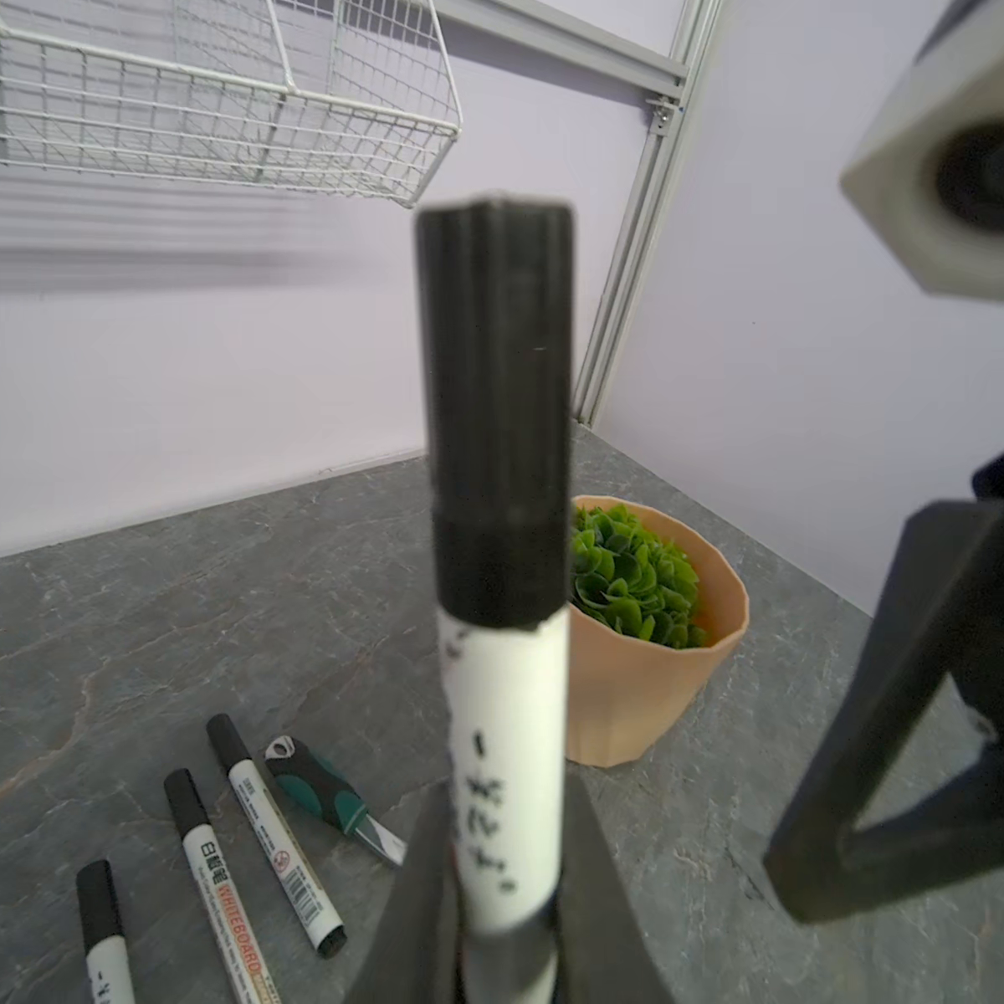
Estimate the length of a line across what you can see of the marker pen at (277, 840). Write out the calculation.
Physical size ≈ 13.7 cm
Edges: (211, 718), (336, 950)
Size in pixels = sqrt((336 - 211)^2 + (950 - 718)^2) = 264 px
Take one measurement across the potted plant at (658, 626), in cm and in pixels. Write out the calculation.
Physical size ≈ 13.9 cm
Edges: (656, 738), (661, 513)
Size in pixels = sqrt((661 - 656)^2 + (738 - 513)^2) = 225 px
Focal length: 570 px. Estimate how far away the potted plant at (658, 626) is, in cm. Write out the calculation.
Depth = focal length * physical size / size in pixels = 570 * 13.9 / 225 = 35.2 cm
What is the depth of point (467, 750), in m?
0.06
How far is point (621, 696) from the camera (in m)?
0.31
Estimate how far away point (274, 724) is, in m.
0.35
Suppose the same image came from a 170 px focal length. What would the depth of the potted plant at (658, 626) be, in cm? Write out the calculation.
Depth = focal length * physical size / size in pixels = 170 * 13.9 / 225 = 10.5 cm
